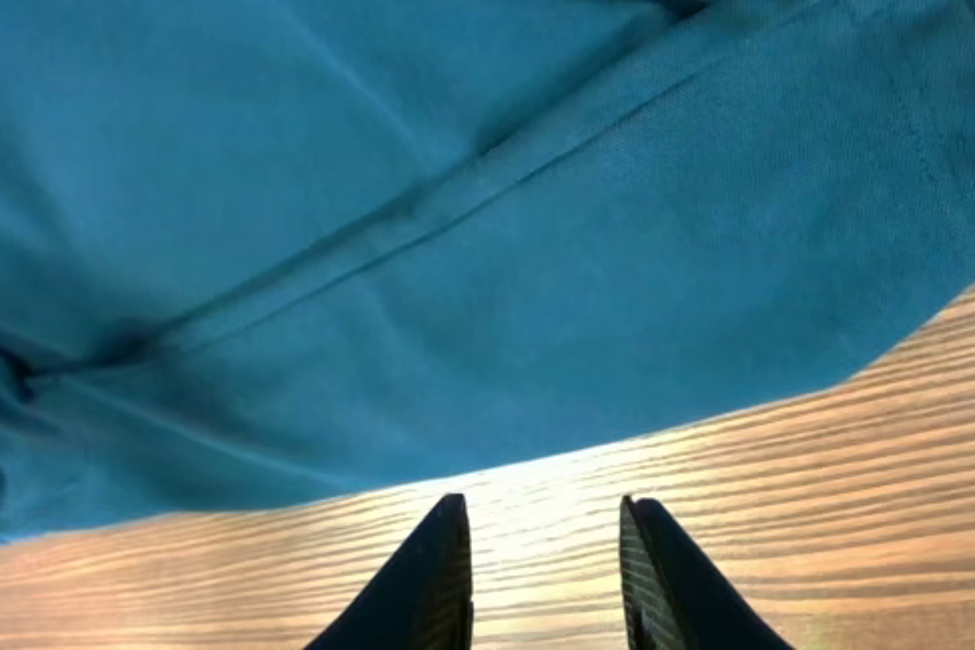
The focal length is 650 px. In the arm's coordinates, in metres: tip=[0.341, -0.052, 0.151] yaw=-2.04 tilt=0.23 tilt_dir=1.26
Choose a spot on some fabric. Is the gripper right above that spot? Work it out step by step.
Fabric: pixel (416, 201)
Going straight down, the gripper lands at: (665, 189)
Gap right in the image ≈ -0.101 m
Gap up in the image ≈ -0.014 m
Image right, in the arm's axes = (cos(yaw), sin(yaw)) = (cos(-2.04), sin(-2.04)) = (-0.452, -0.892)
Image up, in the arm's axes = (-sin(yaw), cos(yaw)) = (0.892, -0.452)
Move = gap right × image right + gap up × image up = -0.101 × (-0.452, -0.892) + (-0.014) × (0.892, -0.452) = (0.033, 0.096) m
New position = tip + move = (0.341, -0.052) + (0.033, 0.096) = (0.374, 0.044) m
Length of the move = √(0.033² + 0.096²) = 0.102 m
Lined up (within 0.02 m)? 0.102 ≥ 0.02, so no
